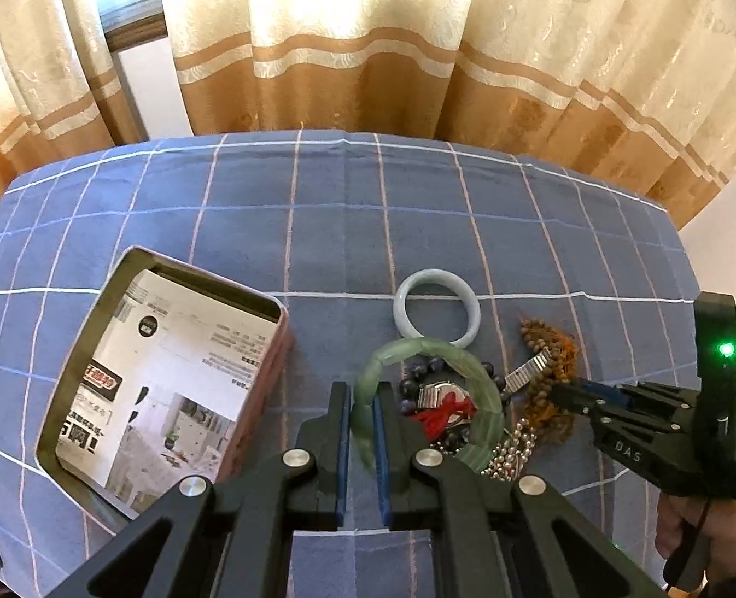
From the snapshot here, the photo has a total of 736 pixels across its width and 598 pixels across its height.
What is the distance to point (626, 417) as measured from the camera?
0.152 meters

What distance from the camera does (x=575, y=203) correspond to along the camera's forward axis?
0.358 metres

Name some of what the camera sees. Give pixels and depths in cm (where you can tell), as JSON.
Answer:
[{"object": "translucent green jade bangle", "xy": [431, 399]}, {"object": "open pink tin", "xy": [267, 388]}, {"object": "bench", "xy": [333, 235], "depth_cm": 29.3}]

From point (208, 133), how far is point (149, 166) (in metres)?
0.400

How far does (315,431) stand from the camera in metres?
0.090

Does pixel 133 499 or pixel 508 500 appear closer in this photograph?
pixel 508 500

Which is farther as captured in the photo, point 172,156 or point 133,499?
point 172,156

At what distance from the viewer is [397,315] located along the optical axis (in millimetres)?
258

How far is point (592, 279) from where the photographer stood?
0.310 metres

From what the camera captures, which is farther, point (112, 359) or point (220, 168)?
point (220, 168)

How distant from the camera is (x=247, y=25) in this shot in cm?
47.2

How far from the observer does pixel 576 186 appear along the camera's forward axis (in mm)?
373

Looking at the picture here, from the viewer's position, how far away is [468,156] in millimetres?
359

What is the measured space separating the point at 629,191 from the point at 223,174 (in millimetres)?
588

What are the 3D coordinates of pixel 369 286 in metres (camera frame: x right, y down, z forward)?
(0.001, -0.011, 0.277)

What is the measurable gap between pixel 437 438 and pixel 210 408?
0.537 feet

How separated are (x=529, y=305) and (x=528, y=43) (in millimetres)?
569

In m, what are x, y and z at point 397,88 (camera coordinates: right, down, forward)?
(0.067, -0.462, 0.631)
